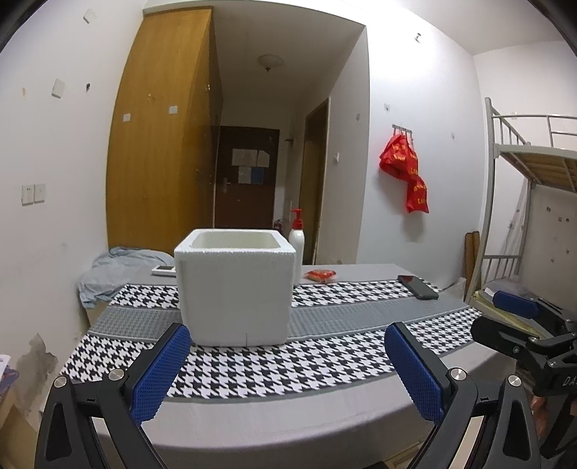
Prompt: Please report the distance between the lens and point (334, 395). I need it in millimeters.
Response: 253

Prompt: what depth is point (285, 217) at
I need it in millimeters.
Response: 3990

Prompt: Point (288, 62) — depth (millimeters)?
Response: 2278

